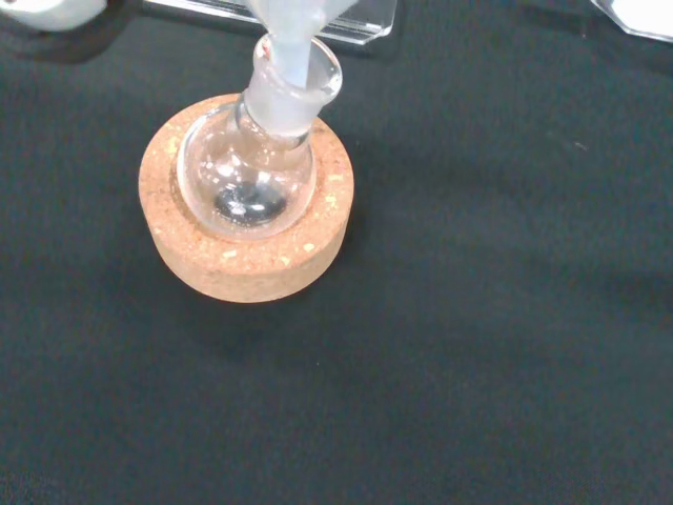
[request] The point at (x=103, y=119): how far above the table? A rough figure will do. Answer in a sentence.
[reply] It's 0 cm up.
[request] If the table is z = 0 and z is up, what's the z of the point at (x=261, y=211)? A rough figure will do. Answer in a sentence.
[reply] It's 3 cm up.
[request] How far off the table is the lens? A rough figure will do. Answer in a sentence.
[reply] The camera is at 23 cm.
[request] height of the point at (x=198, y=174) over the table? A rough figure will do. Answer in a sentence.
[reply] Its height is 4 cm.
